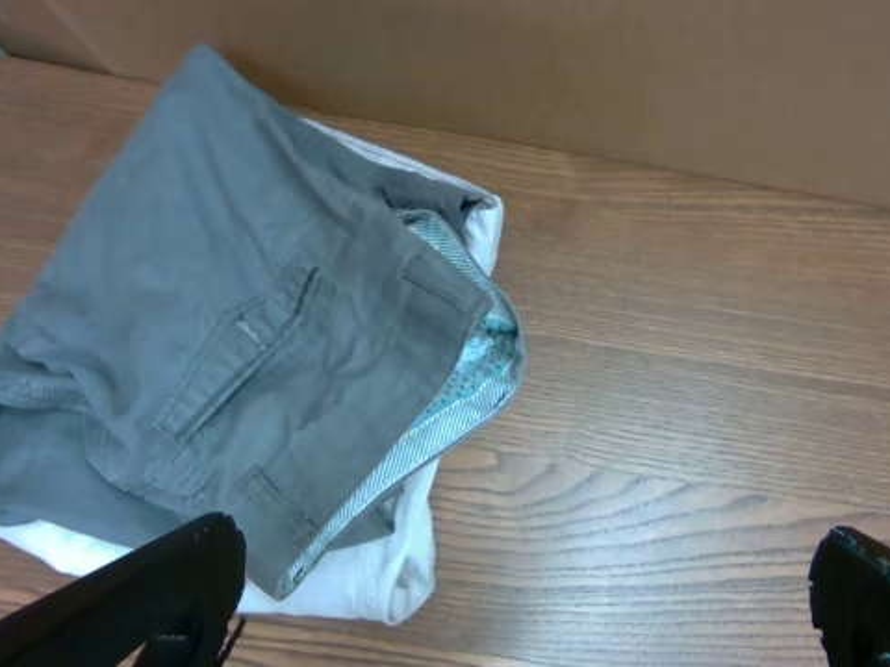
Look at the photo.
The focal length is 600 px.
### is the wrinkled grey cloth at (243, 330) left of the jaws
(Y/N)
Y.

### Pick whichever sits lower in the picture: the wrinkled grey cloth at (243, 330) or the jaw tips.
The jaw tips are lower in the picture.

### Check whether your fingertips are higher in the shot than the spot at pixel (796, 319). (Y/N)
N.

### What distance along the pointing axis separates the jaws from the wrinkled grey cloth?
Roughly 226 millimeters ahead of the tips.

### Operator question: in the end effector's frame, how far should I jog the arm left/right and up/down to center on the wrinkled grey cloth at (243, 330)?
Move 159 millimeters to the left and 71 millimeters down.

